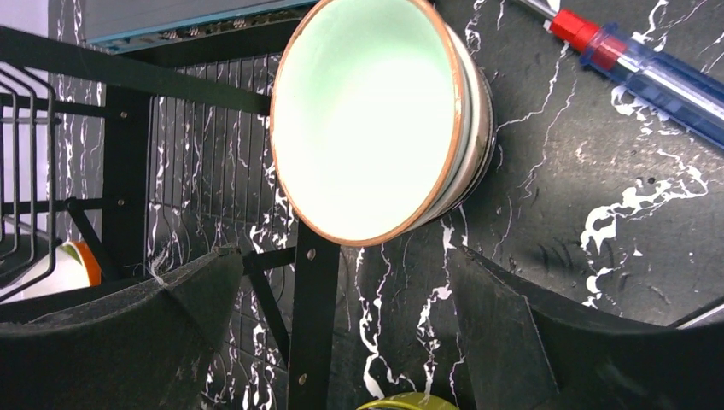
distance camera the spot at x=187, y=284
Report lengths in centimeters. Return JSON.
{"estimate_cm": 10.2}
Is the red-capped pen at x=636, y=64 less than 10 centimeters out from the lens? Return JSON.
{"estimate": false}
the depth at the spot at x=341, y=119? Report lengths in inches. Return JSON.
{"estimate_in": 7.4}
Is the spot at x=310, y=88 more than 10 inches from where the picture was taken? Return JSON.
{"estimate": false}
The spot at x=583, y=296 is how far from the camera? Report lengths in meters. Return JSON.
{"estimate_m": 0.217}
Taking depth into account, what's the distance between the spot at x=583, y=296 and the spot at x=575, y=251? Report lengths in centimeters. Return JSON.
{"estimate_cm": 2.7}
